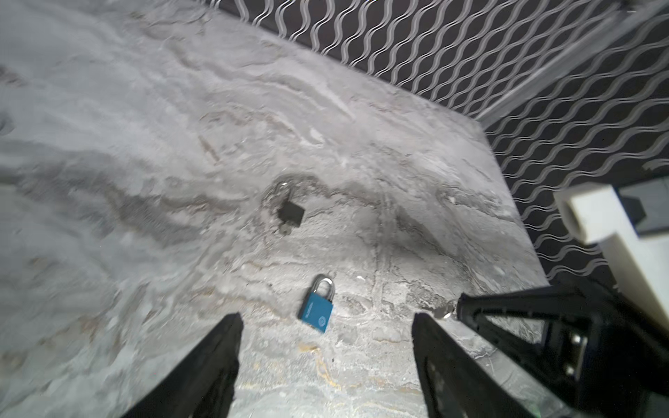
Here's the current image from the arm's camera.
gripper pushed 26 cm where it points... still short of the dark blue padlock? (Y/N)
N
Exercise: find the lateral displacement from the fingertips to the dark blue padlock. [centimeters] Answer in a sentence.
For the fingers to line up with the dark blue padlock, the hand should shift 1.2 cm to the left.
left/right distance from the fingertips to the silver shackle
[centimeters] Answer in a sentence.
Laterally, the silver shackle lies away from the gripper tips by 0.7 cm to the left.
How far away from the viewer does the silver shackle sit? [centimeters] Answer in a sentence.
Relative to the camera, the silver shackle sits at a depth of 33.2 cm.
